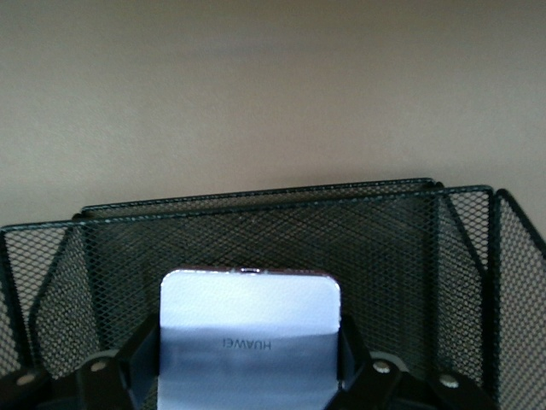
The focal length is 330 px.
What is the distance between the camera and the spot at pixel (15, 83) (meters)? 0.211 meters from the camera.
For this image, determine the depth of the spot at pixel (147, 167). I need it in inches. About 8.6 inches.
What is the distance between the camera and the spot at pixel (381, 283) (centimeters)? About 23.0 centimeters.
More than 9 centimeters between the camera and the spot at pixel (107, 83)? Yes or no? yes
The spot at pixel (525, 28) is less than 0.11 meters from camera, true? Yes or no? no
